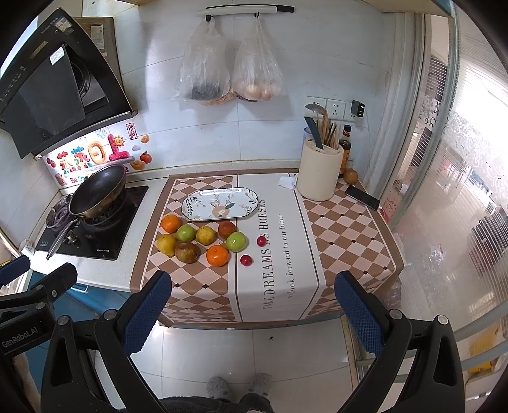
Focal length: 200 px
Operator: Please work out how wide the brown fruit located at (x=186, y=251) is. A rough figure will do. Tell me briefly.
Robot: Something like 7 cm.
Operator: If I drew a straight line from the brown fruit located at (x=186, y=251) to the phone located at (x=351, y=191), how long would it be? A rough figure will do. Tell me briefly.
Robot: ~67 cm
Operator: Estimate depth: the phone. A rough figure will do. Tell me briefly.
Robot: Depth: 74 cm.
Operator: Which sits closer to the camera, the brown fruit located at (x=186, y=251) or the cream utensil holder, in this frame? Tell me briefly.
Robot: The nearer one is the brown fruit.
